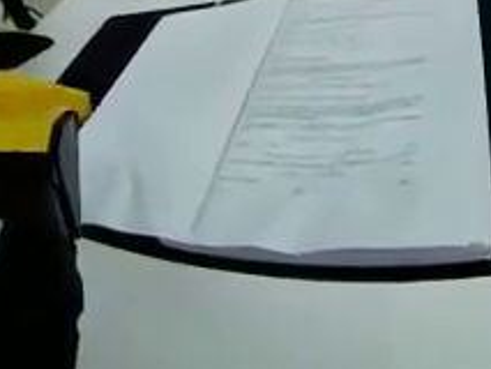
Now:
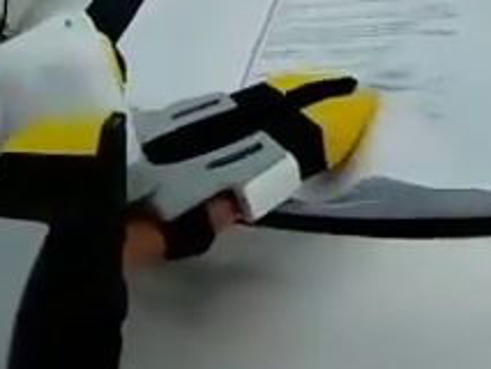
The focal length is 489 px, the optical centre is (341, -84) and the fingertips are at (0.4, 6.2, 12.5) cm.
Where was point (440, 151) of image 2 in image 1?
[402, 214]
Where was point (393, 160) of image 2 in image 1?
[359, 221]
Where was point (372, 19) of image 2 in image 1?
[342, 102]
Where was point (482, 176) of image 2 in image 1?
[437, 233]
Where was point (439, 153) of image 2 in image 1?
[401, 216]
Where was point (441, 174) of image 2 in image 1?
[400, 232]
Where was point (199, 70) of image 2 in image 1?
[180, 138]
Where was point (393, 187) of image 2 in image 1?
[357, 243]
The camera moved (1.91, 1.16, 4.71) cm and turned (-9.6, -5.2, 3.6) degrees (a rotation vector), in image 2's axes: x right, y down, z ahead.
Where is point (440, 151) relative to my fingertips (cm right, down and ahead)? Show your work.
Same point in image 1: (402, 214)
Lens distortion: too large to triangulate
Estimated depth ≈ 20.3 cm
Right of the camera ≈ 4.6 cm
Down from the camera ≈ 10.8 cm
Offset = (right, down, depth) − fingertips = (4.6, 10.8, 20.3) − (0.4, 6.2, 12.5) = (4.2, 4.6, 7.8) cm
If I closed now, would that point be between the fingertips? no
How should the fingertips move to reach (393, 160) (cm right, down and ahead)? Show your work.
Same point in image 1: (359, 221)
Lens distortion: too large to triangulate
Estimated depth ≈ 20.9 cm
Right of the camera ≈ 2.4 cm
Down from the camera ≈ 11.5 cm
Offset = (right, down, depth) − fingertips = (2.4, 11.5, 20.9) − (0.4, 6.2, 12.5) = (2.0, 5.3, 8.4) cm
If I closed now, would that point be between the fingertips? no
